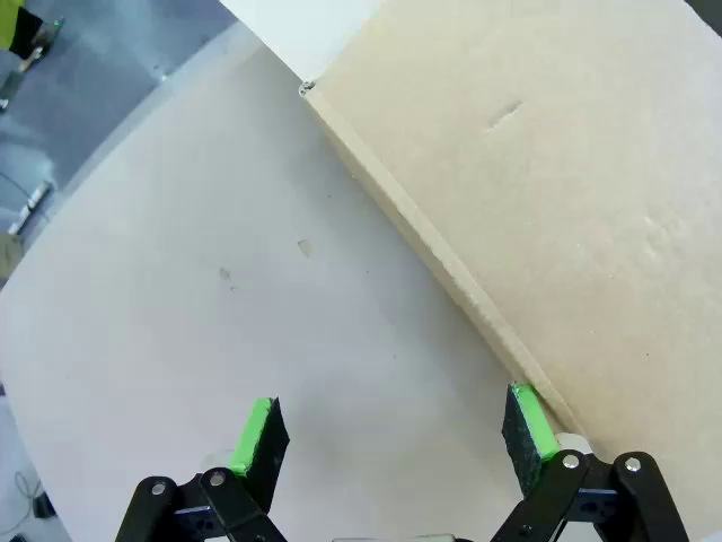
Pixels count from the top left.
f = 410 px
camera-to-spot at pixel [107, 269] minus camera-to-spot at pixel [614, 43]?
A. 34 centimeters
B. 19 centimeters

B

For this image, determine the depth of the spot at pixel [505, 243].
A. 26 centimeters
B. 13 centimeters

B

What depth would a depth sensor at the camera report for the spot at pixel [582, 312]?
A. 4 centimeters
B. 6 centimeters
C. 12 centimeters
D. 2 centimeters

C

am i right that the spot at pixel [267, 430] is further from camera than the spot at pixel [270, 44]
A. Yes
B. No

B

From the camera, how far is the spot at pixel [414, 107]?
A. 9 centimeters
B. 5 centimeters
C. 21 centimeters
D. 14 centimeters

D

